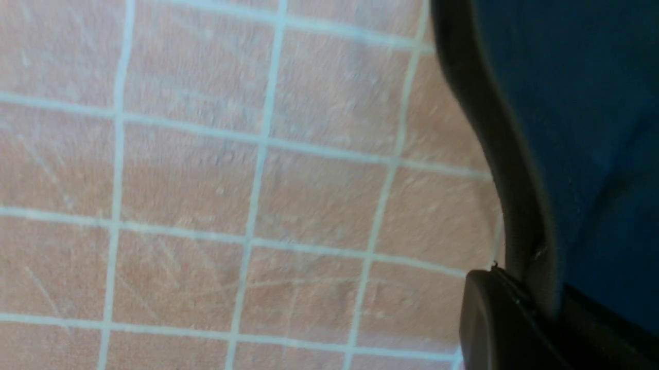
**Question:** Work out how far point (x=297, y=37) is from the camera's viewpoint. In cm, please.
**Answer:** 16.3 cm, roughly.

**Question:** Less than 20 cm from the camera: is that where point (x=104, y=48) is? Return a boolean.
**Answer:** true

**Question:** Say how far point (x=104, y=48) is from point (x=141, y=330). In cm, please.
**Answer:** I'd say 10.5 cm.

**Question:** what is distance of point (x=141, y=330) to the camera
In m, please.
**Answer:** Estimated at 0.182 m.

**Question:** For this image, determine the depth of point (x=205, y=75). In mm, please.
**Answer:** About 163 mm.

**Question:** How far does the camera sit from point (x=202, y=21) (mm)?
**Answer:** 158 mm, roughly.

